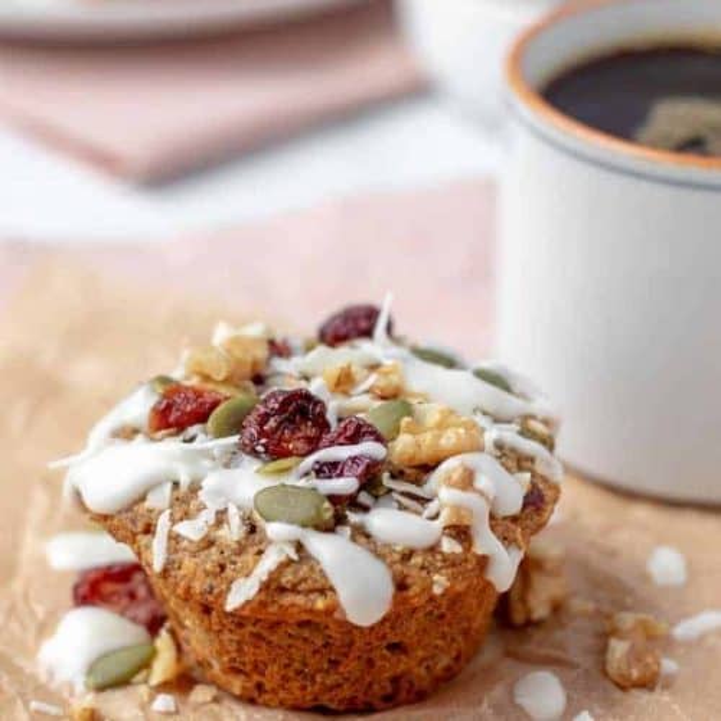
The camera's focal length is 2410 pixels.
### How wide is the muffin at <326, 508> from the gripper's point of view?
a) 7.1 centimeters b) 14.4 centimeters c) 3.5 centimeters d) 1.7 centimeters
a

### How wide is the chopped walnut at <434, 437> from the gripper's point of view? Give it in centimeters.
0.9 centimeters

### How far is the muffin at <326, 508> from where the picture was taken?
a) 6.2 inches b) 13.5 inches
b

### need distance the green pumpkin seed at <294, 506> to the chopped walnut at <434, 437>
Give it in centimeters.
2.5 centimeters

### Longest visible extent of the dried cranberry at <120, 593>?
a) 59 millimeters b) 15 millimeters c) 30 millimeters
b

